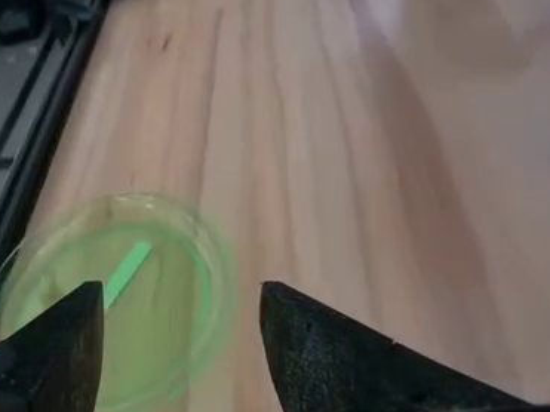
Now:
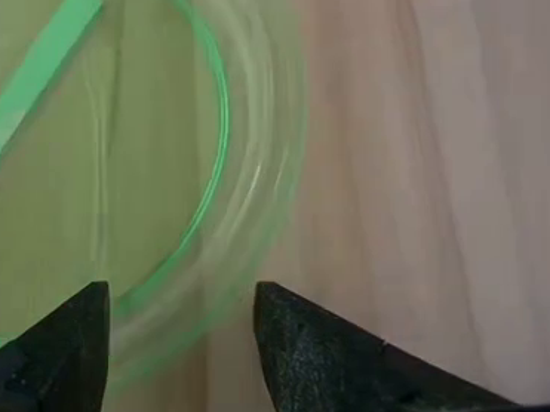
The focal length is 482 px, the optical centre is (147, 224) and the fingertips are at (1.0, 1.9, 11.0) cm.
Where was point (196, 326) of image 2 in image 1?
[183, 386]
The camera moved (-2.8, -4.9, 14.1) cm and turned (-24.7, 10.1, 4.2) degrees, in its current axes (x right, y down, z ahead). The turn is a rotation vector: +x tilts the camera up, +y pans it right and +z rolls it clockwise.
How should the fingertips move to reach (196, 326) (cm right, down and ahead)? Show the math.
In image 1: (183, 386)
Lens distortion: small
Without the rotation = (183, 386) rotated by (24.7, -10.1, -4.2) degrees = (101, 172)
Parallax in y = 172 - 326 = -154 px
Pixels from centre = 172 - 224 = -52 px
Depth = (focal length × move down - pixels from centre × move ahead) / parallax = (482 × (-4.9) - (-52) × 14.1) / (-154) = (-2361.8 - (-733.2)) / (-154) = -1628.6 / (-154) = 10.6 cm
Right of the camera = (x - centre x) × depth / focal length = (196 - 147) × 10.6 / 482 = 1.1 cm
Down from the camera = (y - centre y) × depth / focal length = (326 - 224) × 10.6 / 482 = 2.2 cm
From the fingertips = (right, down, depth) - fingertips = (1.1, 2.2, 10.6) - (1.0, 1.9, 11.0) = (0.1, 0.3, -0.4) cm
Would closing now pinch that exact spot? yes
